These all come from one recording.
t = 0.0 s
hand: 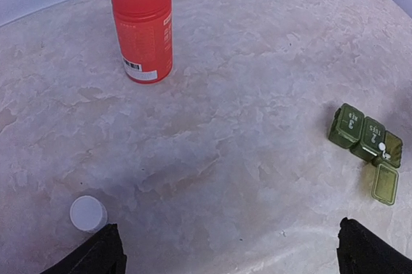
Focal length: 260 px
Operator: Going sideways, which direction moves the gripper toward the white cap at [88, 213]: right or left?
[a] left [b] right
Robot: [a]
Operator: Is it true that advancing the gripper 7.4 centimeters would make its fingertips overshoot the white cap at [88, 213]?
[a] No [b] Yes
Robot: [b]
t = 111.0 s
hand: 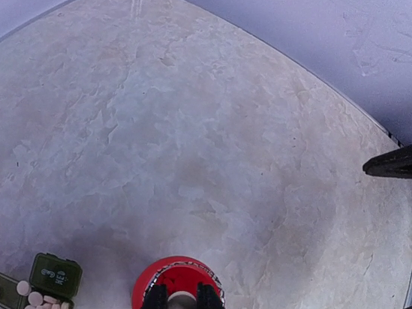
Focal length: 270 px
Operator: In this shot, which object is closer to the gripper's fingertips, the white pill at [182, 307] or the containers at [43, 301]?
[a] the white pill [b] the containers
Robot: [a]
